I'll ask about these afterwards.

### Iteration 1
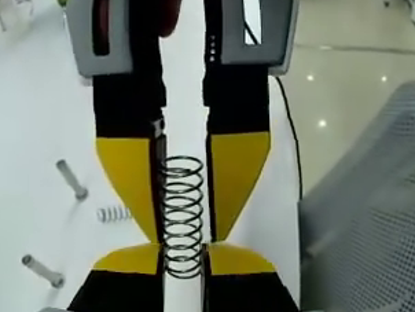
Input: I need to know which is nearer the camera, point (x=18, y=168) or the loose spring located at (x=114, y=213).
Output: In this photo, of point (x=18, y=168) and the loose spring located at (x=114, y=213), the one closer to the camera is the loose spring located at (x=114, y=213).
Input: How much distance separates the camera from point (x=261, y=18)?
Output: Point (x=261, y=18) is at a depth of 8.7 centimetres.
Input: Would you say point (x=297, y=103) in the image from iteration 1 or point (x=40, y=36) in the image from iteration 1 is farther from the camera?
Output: Between point (x=297, y=103) in the image from iteration 1 and point (x=40, y=36) in the image from iteration 1, the object deeper in the scene is point (x=297, y=103) in the image from iteration 1.

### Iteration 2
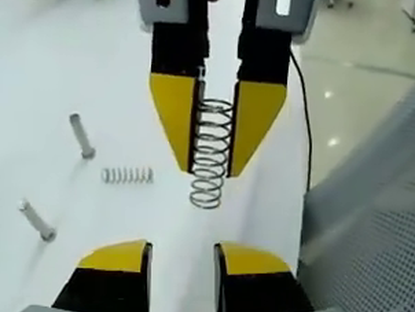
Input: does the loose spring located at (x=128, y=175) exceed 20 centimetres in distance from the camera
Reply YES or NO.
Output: YES
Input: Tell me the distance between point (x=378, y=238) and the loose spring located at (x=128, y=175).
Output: Measured point to point, point (x=378, y=238) and the loose spring located at (x=128, y=175) are 24.3 centimetres apart.
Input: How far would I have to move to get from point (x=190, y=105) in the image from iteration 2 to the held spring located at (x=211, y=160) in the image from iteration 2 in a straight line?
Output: A string stretched from point (x=190, y=105) in the image from iteration 2 to the held spring located at (x=211, y=160) in the image from iteration 2 would measure 2.9 centimetres.
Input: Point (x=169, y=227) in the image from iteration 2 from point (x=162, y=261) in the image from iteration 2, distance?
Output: Straight-line distance, point (x=169, y=227) in the image from iteration 2 to point (x=162, y=261) in the image from iteration 2: 3.4 centimetres.
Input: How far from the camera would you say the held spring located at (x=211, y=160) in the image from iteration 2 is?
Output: The held spring located at (x=211, y=160) in the image from iteration 2 has a depth from the camera of 13.6 centimetres.
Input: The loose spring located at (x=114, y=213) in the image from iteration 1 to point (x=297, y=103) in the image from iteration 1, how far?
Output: Straight-line distance, the loose spring located at (x=114, y=213) in the image from iteration 1 to point (x=297, y=103) in the image from iteration 1: 149.2 centimetres.
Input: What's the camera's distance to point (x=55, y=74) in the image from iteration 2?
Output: In camera coordinates, point (x=55, y=74) in the image from iteration 2 has a depth of 42.8 centimetres.
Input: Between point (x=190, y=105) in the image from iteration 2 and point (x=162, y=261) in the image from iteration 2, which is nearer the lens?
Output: From the camera's viewpoint, the closer of point (x=162, y=261) in the image from iteration 2 and point (x=190, y=105) in the image from iteration 2 is point (x=190, y=105) in the image from iteration 2.
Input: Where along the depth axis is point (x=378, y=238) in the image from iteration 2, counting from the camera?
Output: The camera sees point (x=378, y=238) in the image from iteration 2 at a depth of 19.3 centimetres.
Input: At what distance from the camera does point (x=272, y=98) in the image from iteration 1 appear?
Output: By my estimate, point (x=272, y=98) in the image from iteration 1 is 39.6 centimetres from the camera.
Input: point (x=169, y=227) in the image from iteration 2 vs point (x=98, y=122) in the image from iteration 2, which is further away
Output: Between point (x=169, y=227) in the image from iteration 2 and point (x=98, y=122) in the image from iteration 2, the more distant from the lens is point (x=98, y=122) in the image from iteration 2.
